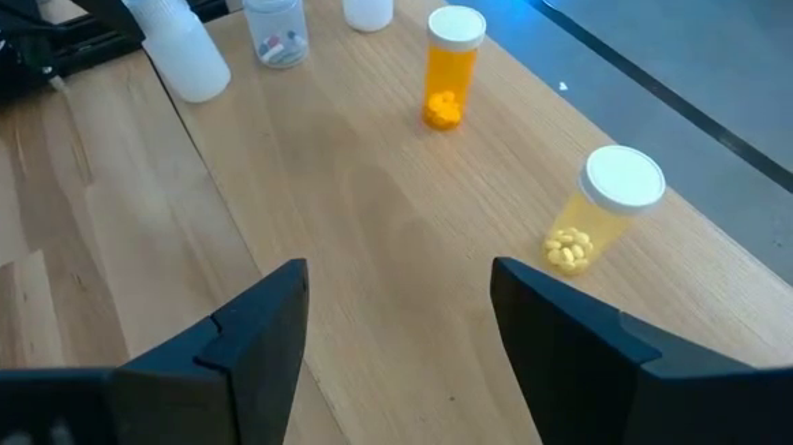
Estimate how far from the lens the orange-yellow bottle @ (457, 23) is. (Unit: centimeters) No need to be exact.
20 cm.

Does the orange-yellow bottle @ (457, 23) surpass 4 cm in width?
No.

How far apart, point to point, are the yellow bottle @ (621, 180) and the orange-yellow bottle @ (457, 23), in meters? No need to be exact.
Straight line: 0.10 m.

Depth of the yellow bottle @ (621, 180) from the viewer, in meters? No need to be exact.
About 0.15 m.

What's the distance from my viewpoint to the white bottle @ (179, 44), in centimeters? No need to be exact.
The white bottle @ (179, 44) sits about 24 cm away.

